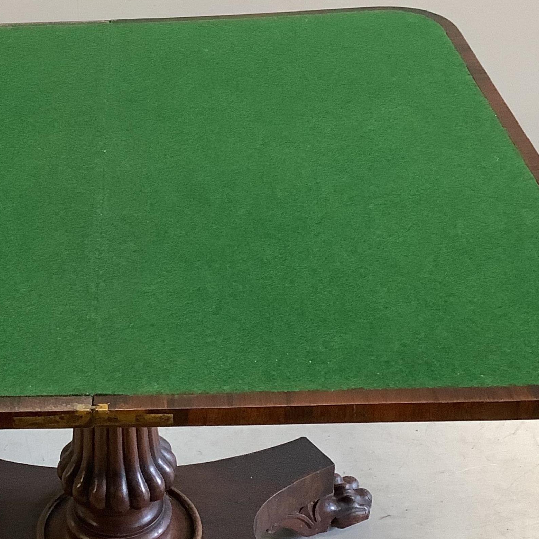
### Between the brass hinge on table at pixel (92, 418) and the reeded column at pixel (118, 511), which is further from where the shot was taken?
reeded column

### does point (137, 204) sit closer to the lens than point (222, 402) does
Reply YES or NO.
NO

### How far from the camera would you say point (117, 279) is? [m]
1.33

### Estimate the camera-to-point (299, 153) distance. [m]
1.49

